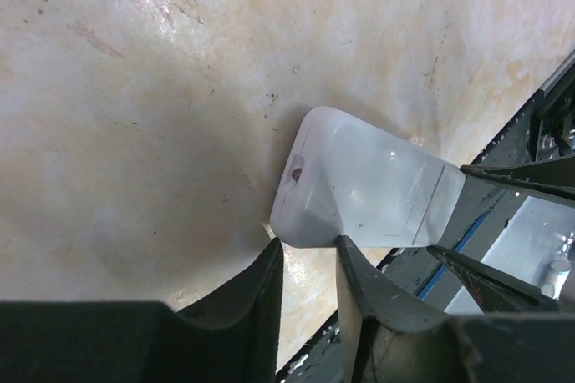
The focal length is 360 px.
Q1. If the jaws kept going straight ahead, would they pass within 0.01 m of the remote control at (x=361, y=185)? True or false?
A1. false

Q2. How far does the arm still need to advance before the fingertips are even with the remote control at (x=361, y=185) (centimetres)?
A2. 2.0 cm

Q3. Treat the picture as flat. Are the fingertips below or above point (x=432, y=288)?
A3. above

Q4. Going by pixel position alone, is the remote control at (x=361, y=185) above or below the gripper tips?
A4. above

